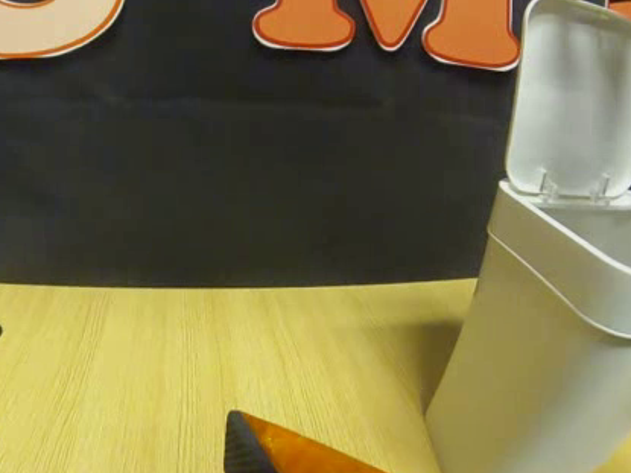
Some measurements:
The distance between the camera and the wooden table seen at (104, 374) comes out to 19.6 inches.
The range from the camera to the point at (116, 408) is 18.0 inches.
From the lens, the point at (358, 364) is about 24.0 inches away.
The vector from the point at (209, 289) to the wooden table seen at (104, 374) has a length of 8.6 inches.
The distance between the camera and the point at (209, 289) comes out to 26.6 inches.
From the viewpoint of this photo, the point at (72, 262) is 23.0 inches away.
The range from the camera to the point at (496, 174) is 27.3 inches.
